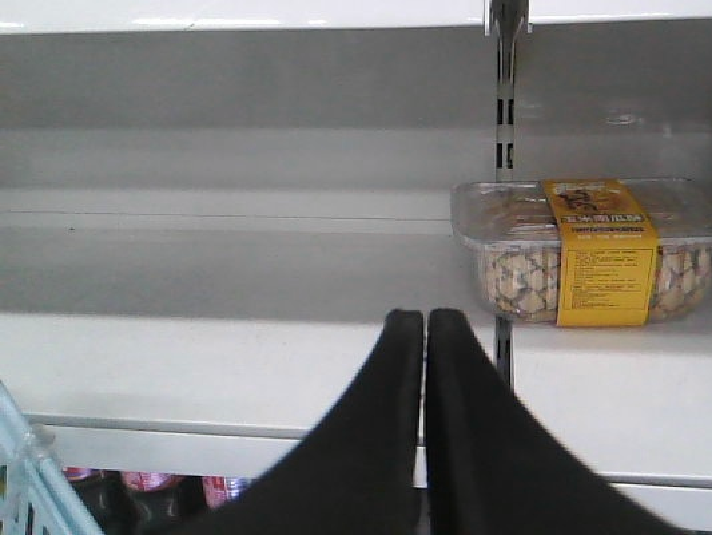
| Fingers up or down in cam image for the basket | Down. |
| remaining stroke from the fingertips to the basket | 6.5in. |
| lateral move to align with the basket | Left by 7.9in. |
